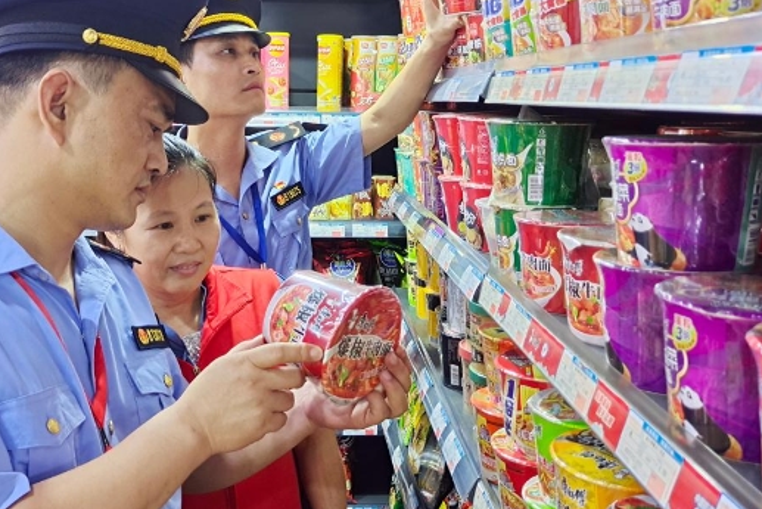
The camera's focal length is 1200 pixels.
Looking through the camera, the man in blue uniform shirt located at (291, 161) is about 248.0 centimeters away.
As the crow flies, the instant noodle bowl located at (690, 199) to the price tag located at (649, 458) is 24.5 centimeters.
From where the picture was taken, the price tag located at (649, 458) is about 106.9 centimeters away.
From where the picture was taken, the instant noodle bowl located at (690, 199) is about 112.8 centimeters away.
